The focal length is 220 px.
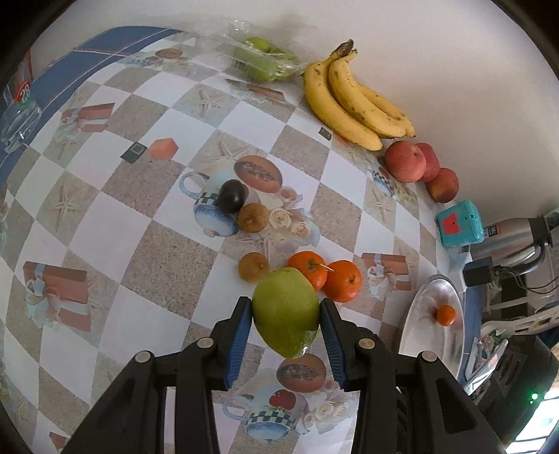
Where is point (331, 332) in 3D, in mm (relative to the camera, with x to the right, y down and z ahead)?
(22, 39, 91)

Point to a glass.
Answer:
[17,115]

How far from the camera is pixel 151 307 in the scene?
5.51 inches

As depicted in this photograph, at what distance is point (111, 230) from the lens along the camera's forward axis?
0.139 metres

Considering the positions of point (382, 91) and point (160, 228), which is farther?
point (382, 91)

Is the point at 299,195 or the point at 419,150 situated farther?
the point at 419,150

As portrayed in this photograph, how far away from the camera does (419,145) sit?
12.74 inches

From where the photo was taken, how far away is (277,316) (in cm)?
10.5

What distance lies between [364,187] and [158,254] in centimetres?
25.4

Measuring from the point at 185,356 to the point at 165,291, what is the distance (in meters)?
0.100

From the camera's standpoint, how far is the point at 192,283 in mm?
159

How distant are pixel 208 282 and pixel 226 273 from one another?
0.057 feet

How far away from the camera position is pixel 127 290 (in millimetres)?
135

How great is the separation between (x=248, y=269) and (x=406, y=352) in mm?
245

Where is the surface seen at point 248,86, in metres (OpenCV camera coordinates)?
(-0.050, -0.231, 0.244)

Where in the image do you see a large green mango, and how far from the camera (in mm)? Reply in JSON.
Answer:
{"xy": [285, 311], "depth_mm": 104}

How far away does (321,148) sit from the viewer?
253 mm

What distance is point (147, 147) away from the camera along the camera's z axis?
0.167 meters

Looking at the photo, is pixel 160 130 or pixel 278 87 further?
pixel 278 87
